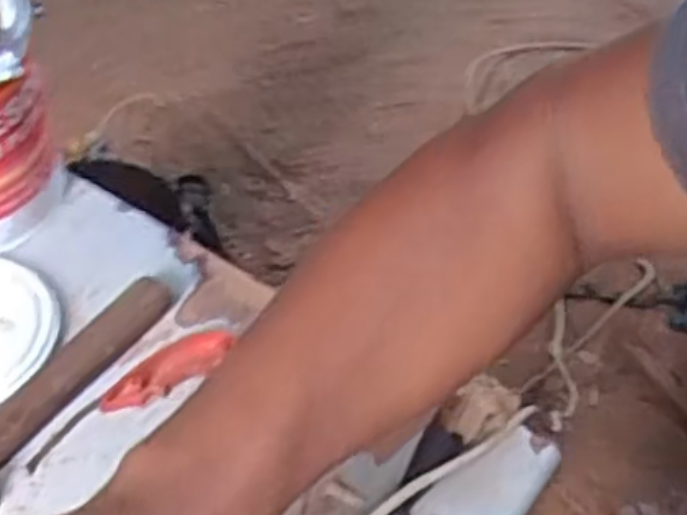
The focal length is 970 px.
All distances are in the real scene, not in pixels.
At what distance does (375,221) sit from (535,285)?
0.243 ft

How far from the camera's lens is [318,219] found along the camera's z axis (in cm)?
187.6

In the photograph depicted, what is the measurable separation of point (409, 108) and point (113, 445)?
1.387 metres

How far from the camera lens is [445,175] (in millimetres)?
428

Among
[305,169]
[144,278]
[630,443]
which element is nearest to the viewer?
[144,278]

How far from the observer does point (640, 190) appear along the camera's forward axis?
0.419 meters

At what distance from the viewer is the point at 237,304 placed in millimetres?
809

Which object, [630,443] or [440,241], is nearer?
[440,241]

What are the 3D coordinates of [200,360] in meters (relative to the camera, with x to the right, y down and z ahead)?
(-0.112, 0.081, 0.754)

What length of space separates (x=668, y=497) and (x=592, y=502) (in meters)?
0.104

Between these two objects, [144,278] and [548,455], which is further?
[144,278]

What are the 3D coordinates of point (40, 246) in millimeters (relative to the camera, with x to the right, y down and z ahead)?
(-268, -10, 841)

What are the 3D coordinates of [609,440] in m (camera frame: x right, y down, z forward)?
(0.403, 0.278, 1.509)

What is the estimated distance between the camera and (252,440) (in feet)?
1.279

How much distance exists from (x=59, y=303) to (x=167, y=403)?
5.27 inches

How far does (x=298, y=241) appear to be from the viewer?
5.854ft

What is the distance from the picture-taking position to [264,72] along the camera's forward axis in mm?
2198

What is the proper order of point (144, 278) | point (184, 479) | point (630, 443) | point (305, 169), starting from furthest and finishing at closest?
point (305, 169), point (630, 443), point (144, 278), point (184, 479)

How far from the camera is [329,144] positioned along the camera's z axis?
1.910m

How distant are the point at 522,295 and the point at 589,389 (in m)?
1.159

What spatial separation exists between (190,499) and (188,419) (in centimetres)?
3.3

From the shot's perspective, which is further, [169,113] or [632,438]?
[169,113]

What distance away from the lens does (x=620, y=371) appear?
5.027ft
